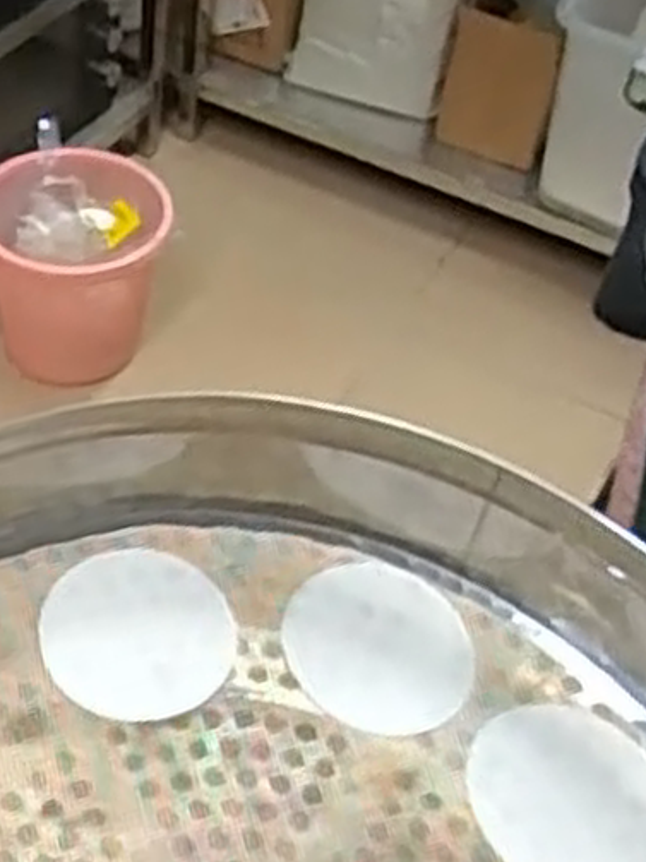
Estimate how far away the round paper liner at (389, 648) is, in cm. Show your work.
Edges: (282, 648), (473, 648)
Real span ≈ 9.6 cm
Span in the image = 473 − 282 = 191 px
Focal length ≈ 1310 px
Depth = focal length × real span ÷ span in the image = 1310 × 9.6 ÷ 191 = 65.8 cm
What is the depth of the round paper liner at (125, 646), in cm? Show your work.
Edges: (37, 636), (238, 636)
Real span ≈ 10.0 cm
Span in the image = 238 − 37 = 201 px
Depth = focal length × real span ÷ span in the image = 1310 × 10.0 ÷ 201 = 65.2 cm
